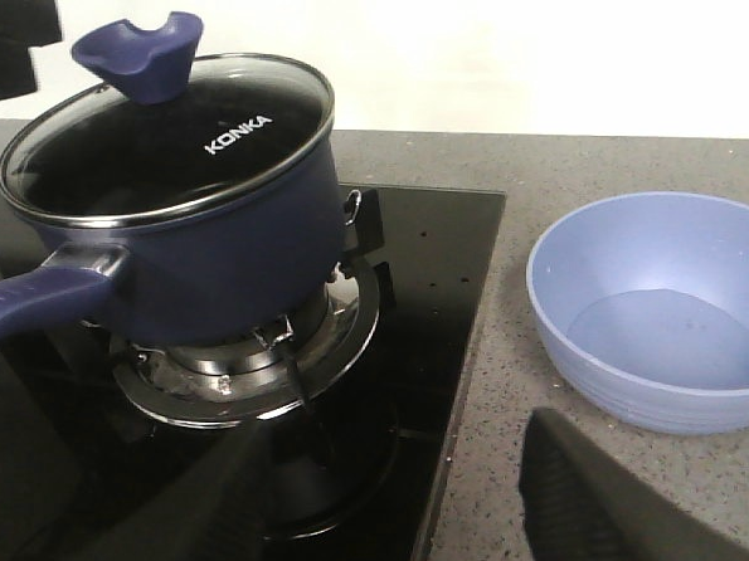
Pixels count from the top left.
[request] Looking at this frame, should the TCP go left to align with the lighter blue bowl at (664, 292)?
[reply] nope
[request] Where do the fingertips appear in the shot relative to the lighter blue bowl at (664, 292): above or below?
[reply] below
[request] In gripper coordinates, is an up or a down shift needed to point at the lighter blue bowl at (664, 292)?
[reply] down
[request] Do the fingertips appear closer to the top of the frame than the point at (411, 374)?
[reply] nope
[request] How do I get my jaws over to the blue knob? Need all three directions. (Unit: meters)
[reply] left 0.113 m, up 0.068 m, forward 0.204 m
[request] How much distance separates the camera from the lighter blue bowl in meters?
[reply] about 0.374 m
